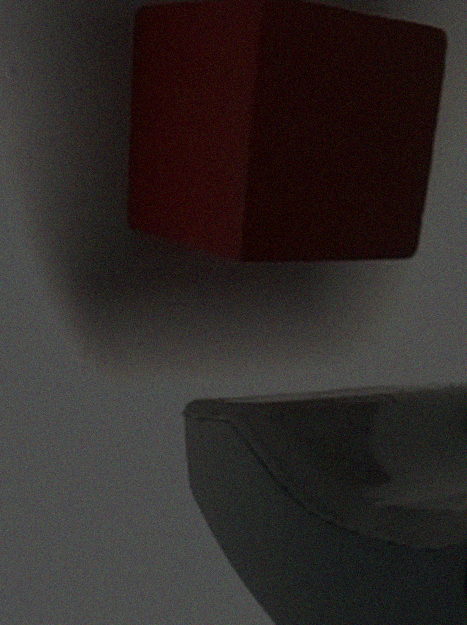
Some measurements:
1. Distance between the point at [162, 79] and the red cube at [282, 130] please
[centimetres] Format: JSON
{"answer_cm": 2.9}
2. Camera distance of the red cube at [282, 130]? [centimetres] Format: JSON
{"answer_cm": 13.7}
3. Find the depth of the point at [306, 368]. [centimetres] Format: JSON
{"answer_cm": 20.4}
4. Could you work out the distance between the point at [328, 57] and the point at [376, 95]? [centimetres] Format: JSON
{"answer_cm": 1.2}
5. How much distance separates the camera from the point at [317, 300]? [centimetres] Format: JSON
{"answer_cm": 20.1}
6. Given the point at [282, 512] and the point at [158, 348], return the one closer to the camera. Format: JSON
{"answer": "point at [282, 512]"}
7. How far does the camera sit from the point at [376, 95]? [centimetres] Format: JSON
{"answer_cm": 14.4}
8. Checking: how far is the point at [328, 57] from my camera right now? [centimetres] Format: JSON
{"answer_cm": 13.8}
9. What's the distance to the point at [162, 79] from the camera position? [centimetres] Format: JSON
{"answer_cm": 15.5}
